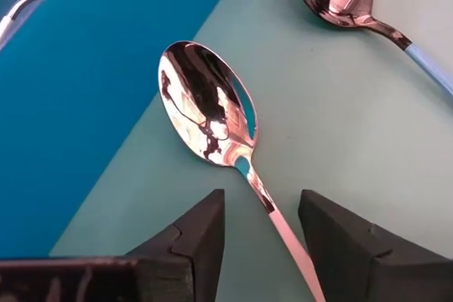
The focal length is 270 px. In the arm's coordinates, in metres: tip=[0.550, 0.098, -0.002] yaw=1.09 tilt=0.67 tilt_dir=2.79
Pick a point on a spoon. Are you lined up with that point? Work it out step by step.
Spoon: at (212, 116)
Where the gripper would land, going straight down: (264, 200)
Offset right in the picture ≈ -0.018 m
Offset up in the picture ≈ 0.031 m
Picture right, in the arm's axes = (cos(yaw), sin(yaw)) = (cos(1.09), sin(1.09)) = (0.462, 0.887)
Picture up, in the arm's axes = (-sin(yaw), cos(yaw)) = (-0.887, 0.462)
Move = offset right × picture right + offset up × picture up = -0.018 × (0.462, 0.887) + 0.031 × (-0.887, 0.462) = (-0.036, -0.002) m
Goal = tip + move = (0.550, 0.098) + (-0.036, -0.002) = (0.514, 0.096) m
Length of the move = √((-0.036)² + (-0.002)²) = 0.036 m
Lined up (within 0.02 m)? 0.036 ≥ 0.02, so no
